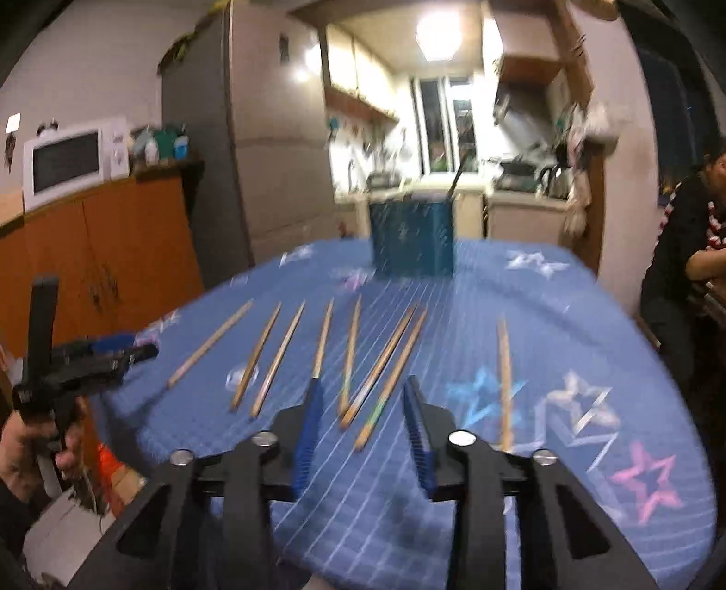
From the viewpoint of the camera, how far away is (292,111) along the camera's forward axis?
0.97m

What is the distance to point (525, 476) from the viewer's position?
0.06 m

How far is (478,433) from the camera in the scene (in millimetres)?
177

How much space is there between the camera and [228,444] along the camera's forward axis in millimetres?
187

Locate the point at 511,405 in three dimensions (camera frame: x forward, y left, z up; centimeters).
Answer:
(19.5, -12.0, -8.7)

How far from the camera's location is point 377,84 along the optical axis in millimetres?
2285

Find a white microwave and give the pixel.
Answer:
[64, 163]

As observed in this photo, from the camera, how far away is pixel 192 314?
0.46 meters

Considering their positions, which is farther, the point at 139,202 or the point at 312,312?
the point at 139,202

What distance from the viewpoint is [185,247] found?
0.92 metres

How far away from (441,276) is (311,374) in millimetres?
294

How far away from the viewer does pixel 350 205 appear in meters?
1.75

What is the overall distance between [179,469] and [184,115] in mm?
1367

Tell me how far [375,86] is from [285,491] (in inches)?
119.57

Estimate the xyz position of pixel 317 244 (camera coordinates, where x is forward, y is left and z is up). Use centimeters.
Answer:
(86.7, 14.1, 15.6)

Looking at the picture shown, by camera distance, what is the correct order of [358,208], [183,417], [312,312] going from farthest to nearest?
[358,208], [312,312], [183,417]

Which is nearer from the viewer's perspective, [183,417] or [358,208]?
[183,417]

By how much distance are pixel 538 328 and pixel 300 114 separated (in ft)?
3.92
